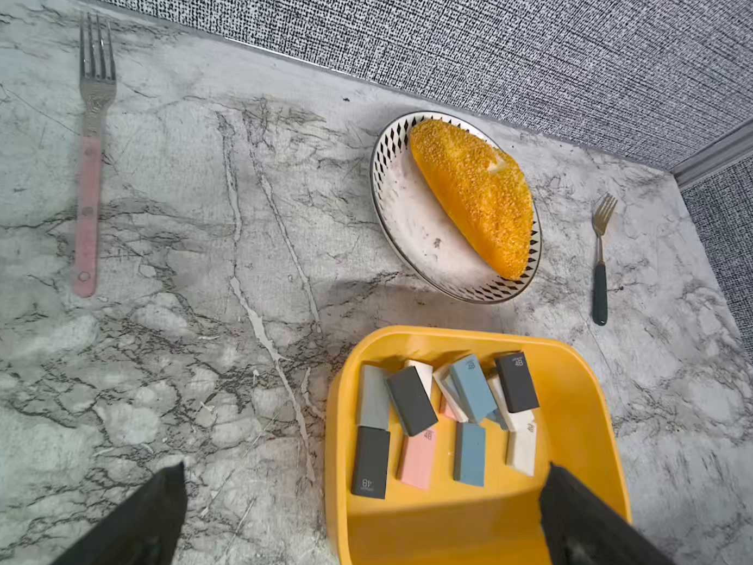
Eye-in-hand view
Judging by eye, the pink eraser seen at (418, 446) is 28.5 centimeters from the camera.
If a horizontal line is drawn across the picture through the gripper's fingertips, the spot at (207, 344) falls above it.
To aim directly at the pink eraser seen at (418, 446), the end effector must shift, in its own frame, down.
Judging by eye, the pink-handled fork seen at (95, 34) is 30.3 centimeters from the camera.
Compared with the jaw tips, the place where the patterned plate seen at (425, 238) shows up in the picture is higher.
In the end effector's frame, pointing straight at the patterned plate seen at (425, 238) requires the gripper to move down.
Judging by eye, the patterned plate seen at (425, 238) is 36.4 centimeters from the camera.
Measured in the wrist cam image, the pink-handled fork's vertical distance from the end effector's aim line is 12.0 centimeters up.
